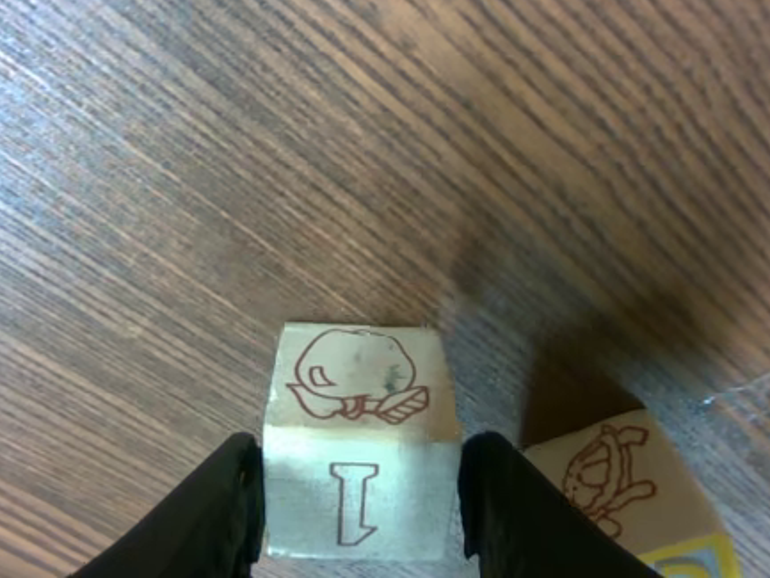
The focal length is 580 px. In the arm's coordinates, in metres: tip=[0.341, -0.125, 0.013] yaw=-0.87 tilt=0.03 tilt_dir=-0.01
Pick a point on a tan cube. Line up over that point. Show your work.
Tan cube: at (610, 479)
Going straight down, the gripper lands at: (367, 463)
Gap right in the picture ~ 0.047 m
Gap up in the picture ~ -0.014 m
Picture right, in the arm's axes = (cos(yaw), sin(yaw)) = (cos(-0.87), sin(-0.87)) = (0.645, -0.764)
Picture up, in the arm's axes = (-sin(yaw), cos(yaw)) = (0.764, 0.645)
Move = gap right * picture right + gap up * picture up = 0.047 * (0.645, -0.764) + (-0.014) * (0.764, 0.645) = (0.020, -0.045) m
Target = tip + move = (0.341, -0.125) + (0.020, -0.045) = (0.361, -0.170) m
Distance to move = sqrt(0.020**2 + (-0.045)**2) = 0.049 m
Lined up already (within 0.02 m)? 0.049 >= 0.02, so no
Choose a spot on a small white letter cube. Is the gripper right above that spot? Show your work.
Small white letter cube: at (356, 417)
Going straight down, the gripper lands at: (367, 463)
Gap right in the picture ~ -0.002 m
Gap up in the picture ~ 0.011 m
Picture right, in the arm's axes = (cos(yaw), sin(yaw)) = (cos(-0.87), sin(-0.87)) = (0.645, -0.764)
Picture up, in the arm's axes = (-sin(yaw), cos(yaw)) = (0.764, 0.645)
Move = gap right * picture right + gap up * picture up = -0.002 * (0.645, -0.764) + 0.011 * (0.764, 0.645) = (0.007, 0.009) m
Target = tip + move = (0.341, -0.125) + (0.007, 0.009) = (0.348, -0.116) m
Distance to move = sqrt(0.007**2 + 0.009**2) = 0.011 m
Lined up (within 0.02 m)? 0.011 < 0.02, so yes
